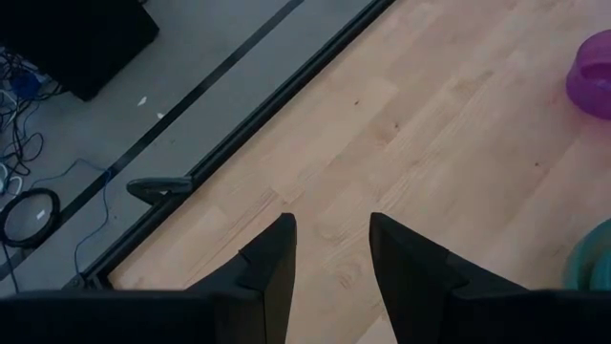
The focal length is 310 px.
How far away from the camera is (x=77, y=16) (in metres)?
1.50

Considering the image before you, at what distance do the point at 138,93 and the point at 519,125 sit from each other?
69.99 inches

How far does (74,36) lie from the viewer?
153.9cm

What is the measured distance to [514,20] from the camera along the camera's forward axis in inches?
18.55

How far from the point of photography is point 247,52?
1621 mm

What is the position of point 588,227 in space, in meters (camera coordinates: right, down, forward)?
(0.309, 0.058, 0.337)

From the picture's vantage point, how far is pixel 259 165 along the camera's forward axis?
45.7 centimetres

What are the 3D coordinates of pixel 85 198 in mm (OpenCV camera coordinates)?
(-1048, 109, 1440)

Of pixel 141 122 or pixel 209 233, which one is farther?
pixel 141 122

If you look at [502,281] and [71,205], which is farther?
[71,205]

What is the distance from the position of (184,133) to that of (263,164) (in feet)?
3.82

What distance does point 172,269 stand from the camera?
1.375ft

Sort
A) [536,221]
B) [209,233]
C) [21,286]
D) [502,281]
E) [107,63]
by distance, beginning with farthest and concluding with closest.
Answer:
[107,63], [21,286], [209,233], [536,221], [502,281]

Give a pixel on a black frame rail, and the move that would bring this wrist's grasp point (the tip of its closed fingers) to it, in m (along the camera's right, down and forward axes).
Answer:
[162,187], offset (-0.218, -0.001, 0.331)

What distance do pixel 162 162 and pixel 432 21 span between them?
1.30m

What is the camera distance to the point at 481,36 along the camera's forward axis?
0.47m

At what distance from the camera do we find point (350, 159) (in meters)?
0.43

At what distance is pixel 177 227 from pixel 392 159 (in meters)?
0.32
